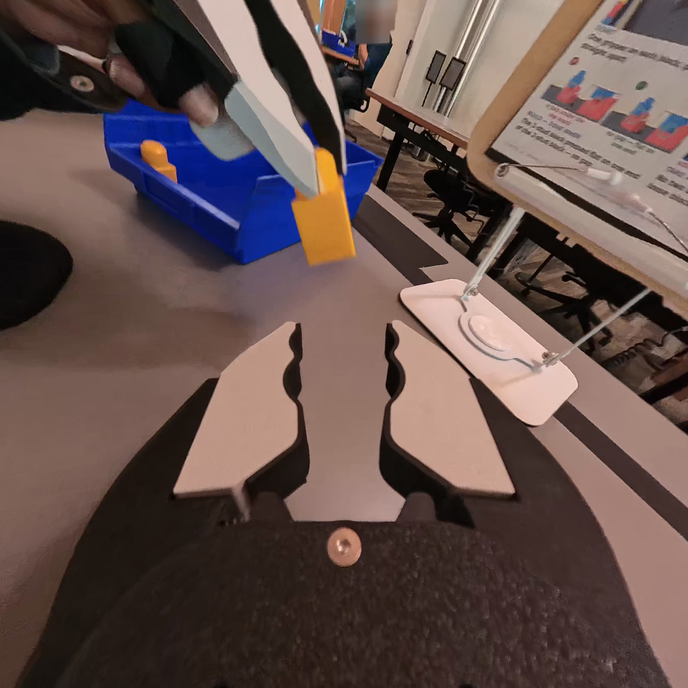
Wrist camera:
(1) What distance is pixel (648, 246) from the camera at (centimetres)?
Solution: 22.6 cm
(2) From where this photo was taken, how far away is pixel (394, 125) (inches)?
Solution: 74.8 in
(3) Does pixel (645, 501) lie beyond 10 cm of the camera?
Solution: Yes
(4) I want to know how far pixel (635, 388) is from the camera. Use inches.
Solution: 72.4 in
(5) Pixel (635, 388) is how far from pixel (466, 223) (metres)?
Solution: 2.076 m
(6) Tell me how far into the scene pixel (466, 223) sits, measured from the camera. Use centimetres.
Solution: 308.2 cm
